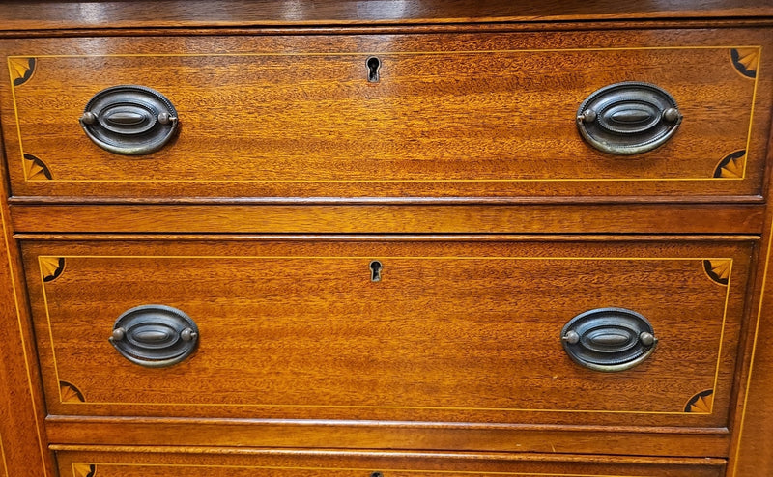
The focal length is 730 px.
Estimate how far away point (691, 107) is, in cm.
60.5
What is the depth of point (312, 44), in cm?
61.3
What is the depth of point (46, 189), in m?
0.643
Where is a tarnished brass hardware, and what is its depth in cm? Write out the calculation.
Location: (628, 118)
Opposite edges: (577, 123), (681, 114)
Size in the image = sqrt((681 - 577)^2 + (123 - 114)^2) = 104 px
True size ≈ 8.7 cm
Depth = focal length * true size / size in the image = 730 * 8.7 / 104 = 61.1 cm
